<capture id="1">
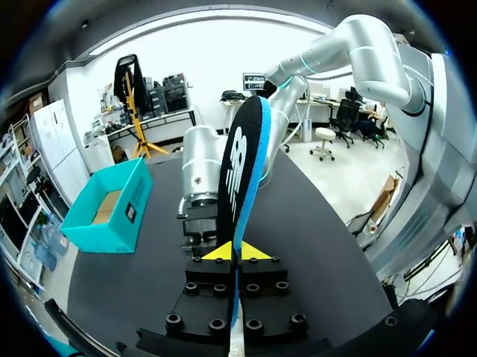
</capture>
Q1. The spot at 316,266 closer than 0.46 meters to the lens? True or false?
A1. True.

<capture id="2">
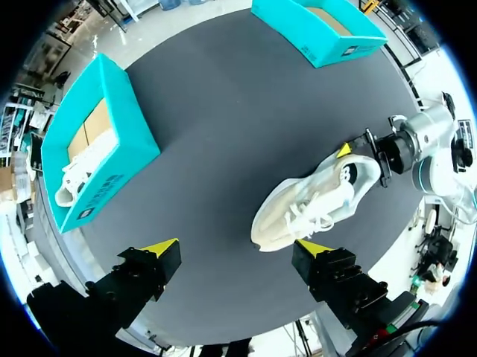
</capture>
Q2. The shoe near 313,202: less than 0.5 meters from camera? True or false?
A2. True.

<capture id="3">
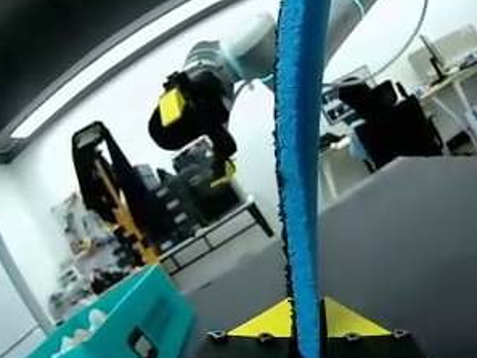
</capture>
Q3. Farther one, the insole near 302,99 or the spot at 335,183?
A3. I'd go with the spot at 335,183.

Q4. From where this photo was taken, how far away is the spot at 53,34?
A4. About 2.86 meters.

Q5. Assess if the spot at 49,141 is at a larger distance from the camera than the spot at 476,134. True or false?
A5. True.

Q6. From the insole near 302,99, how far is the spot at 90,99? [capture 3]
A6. About 3.65 meters apart.

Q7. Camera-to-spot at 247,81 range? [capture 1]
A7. Estimated at 2.46 meters.

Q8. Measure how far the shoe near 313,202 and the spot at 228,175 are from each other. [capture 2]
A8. It's about 0.17 meters.

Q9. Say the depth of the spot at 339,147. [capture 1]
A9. Roughly 2.54 meters.

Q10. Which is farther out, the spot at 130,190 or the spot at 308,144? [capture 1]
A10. Probably the spot at 308,144.

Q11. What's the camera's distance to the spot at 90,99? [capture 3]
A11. Close to 3.26 meters.

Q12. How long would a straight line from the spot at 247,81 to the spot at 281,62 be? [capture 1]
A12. Looks like 2.54 meters.

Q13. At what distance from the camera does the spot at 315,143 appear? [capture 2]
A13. About 0.31 meters.

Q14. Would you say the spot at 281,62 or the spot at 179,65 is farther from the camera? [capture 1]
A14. Farther: the spot at 179,65

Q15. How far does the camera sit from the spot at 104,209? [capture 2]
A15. Its depth is about 0.32 meters.

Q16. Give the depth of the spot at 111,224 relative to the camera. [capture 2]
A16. Maybe 0.33 meters.

